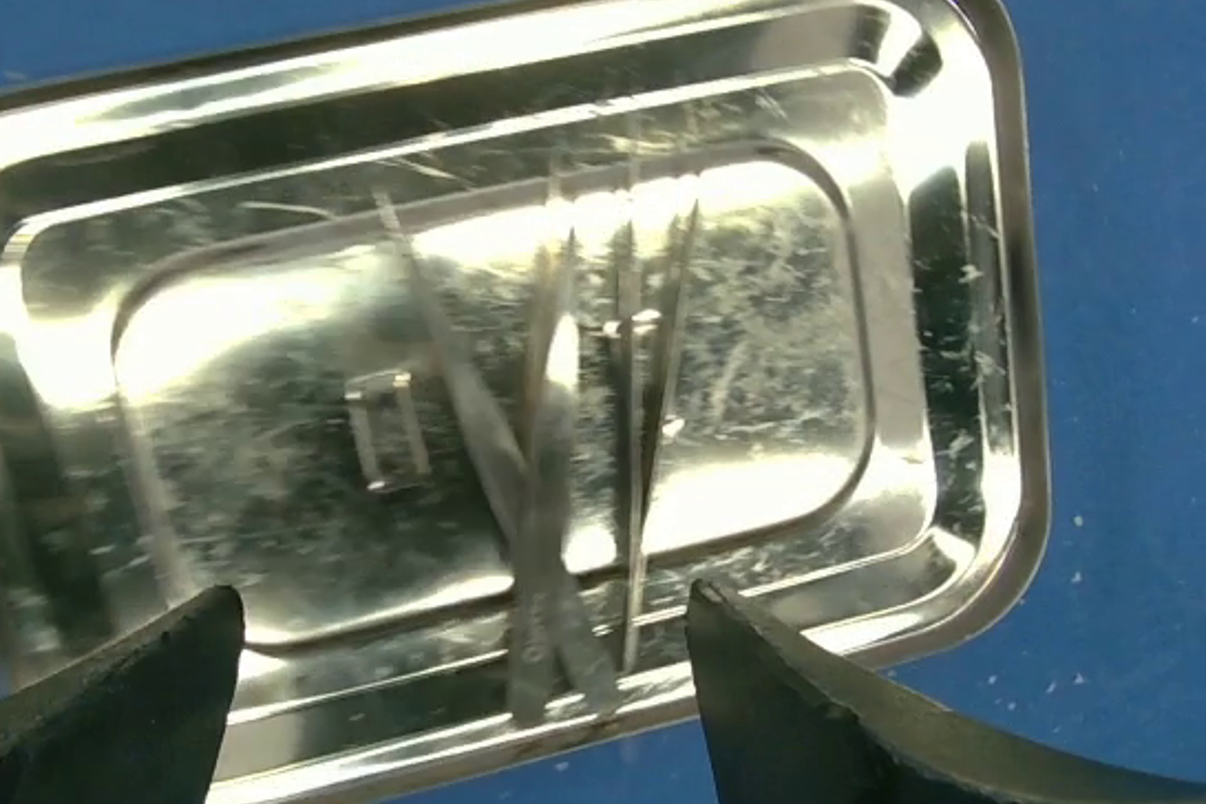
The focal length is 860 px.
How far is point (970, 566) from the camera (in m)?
0.217
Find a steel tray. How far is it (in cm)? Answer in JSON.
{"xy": [162, 378], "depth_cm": 18.6}
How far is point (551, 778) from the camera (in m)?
0.216
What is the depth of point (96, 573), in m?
0.191
